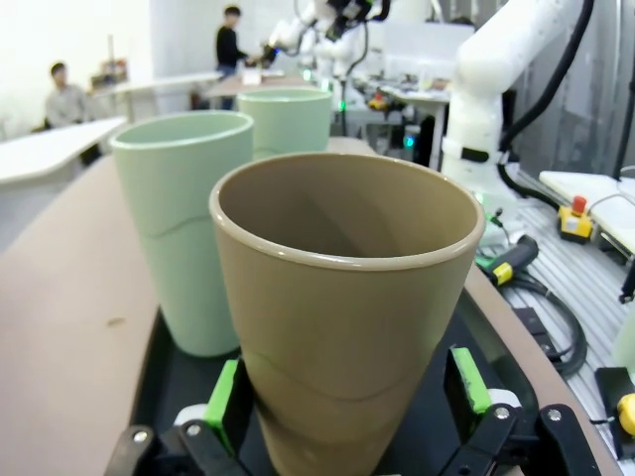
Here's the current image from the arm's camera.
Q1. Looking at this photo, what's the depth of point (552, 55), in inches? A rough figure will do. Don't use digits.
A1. Eighty inches

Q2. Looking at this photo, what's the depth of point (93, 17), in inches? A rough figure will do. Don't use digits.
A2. One hundred ten inches

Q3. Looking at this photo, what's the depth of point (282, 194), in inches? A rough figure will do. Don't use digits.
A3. Five inches

